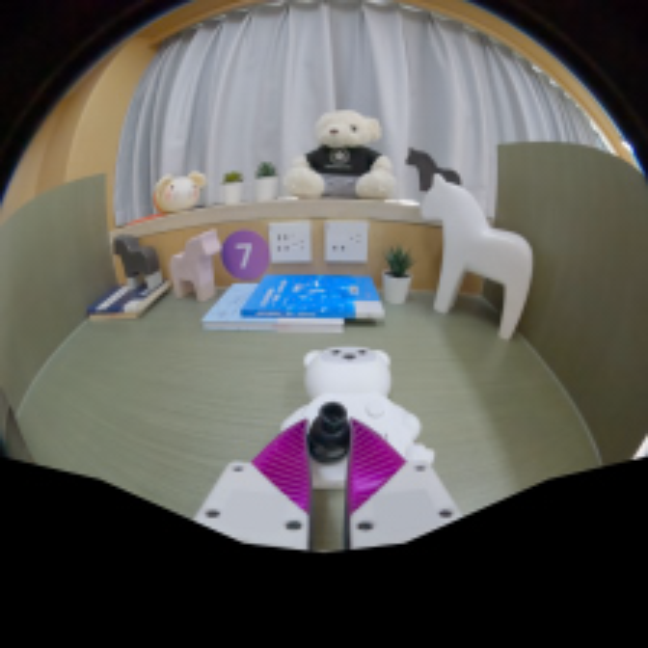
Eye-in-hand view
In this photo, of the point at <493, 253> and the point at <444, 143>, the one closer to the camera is the point at <493, 253>.
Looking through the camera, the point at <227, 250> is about 52cm away.
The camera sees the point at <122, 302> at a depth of 45cm.
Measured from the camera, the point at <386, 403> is 21cm away.
